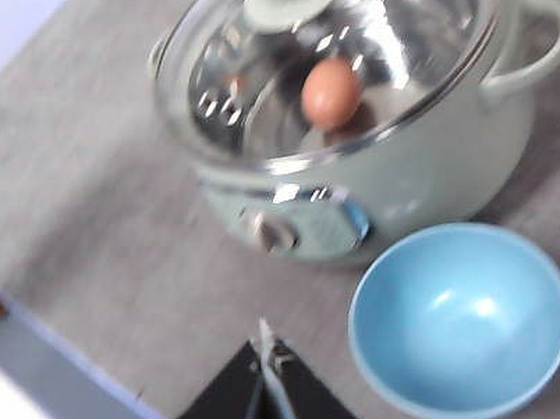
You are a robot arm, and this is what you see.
(1) When the gripper slides sideways to push the brown egg located at (x=330, y=92), which side of the gripper leads, right or left, from the camera's view?
Solution: right
(2) A hand reaching in from which edge of the photo is more likely to knock the bowl located at (x=460, y=319), left or right?
Solution: right
(3) Fill the blank with left or right so the sentence is incorrect for the camera view: 'The gripper is not to the ___ of the brown egg located at (x=330, y=92).'
Solution: left
(4) Turning the camera which way, right or left, would fail to move the bowl located at (x=460, y=319) toward the centre of the frame?
Solution: left
